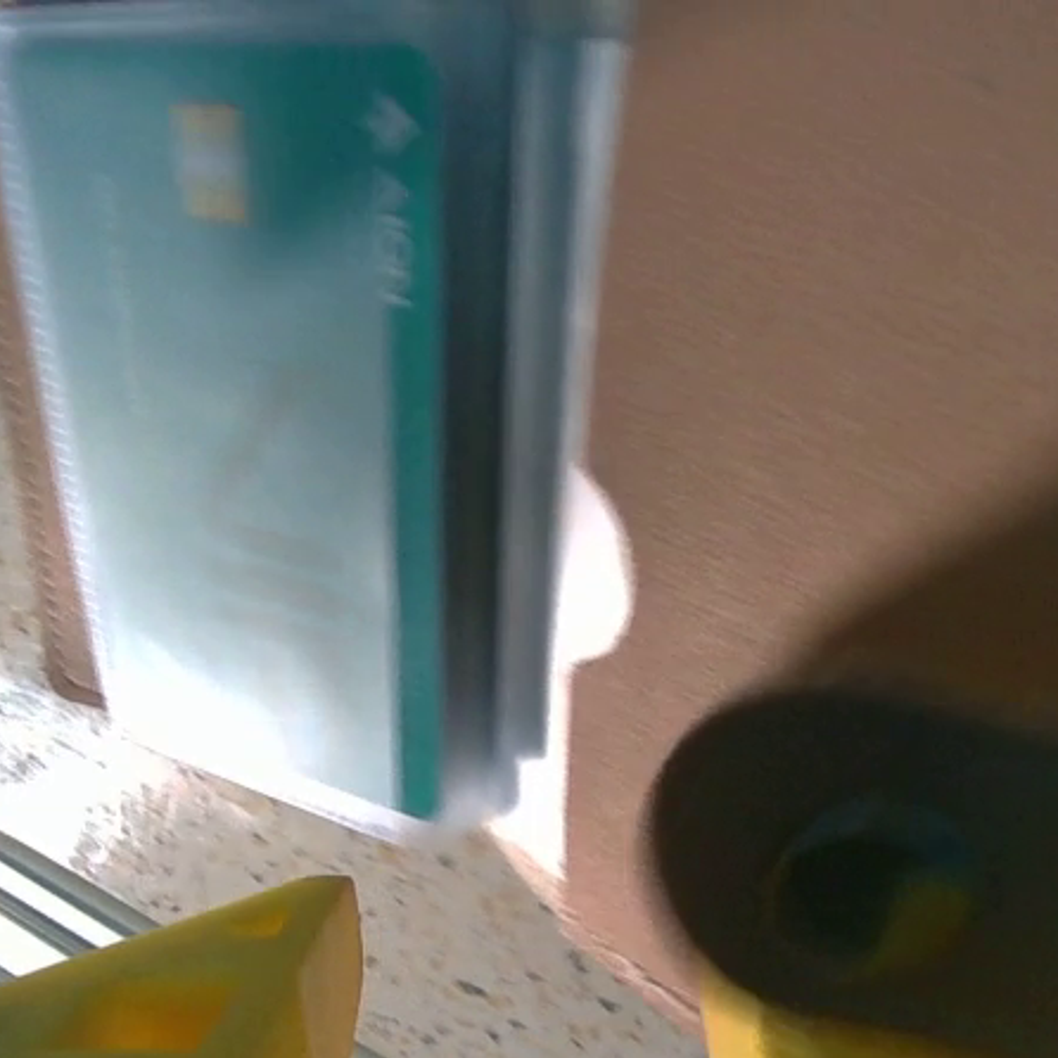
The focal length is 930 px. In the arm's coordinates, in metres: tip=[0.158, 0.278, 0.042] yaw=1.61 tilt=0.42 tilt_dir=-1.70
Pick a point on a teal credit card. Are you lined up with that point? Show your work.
Teal credit card: pixel (221, 200)
Where the gripper would land: (625, 759)
Error right in the image ~ -0.039 m
Error up in the image ~ 0.069 m
Image right, in the arm's axes = (cos(yaw), sin(yaw)) = (cos(1.61), sin(1.61)) = (-0.039, 0.999)
Image up, in the arm's axes = (-sin(yaw), cos(yaw)) = (-0.999, -0.039)
Move = error right * image right + error up * image up = -0.039 * (-0.039, 0.999) + 0.069 * (-0.999, -0.039) = (-0.067, -0.042) m
New position = tip + move = (0.158, 0.278) + (-0.067, -0.042) = (0.091, 0.236) m
Distance to move = sqrt((-0.067)**2 + (-0.042)**2) = 0.079 m
Lined up (within 0.02 m)? 0.079 >= 0.02, so no
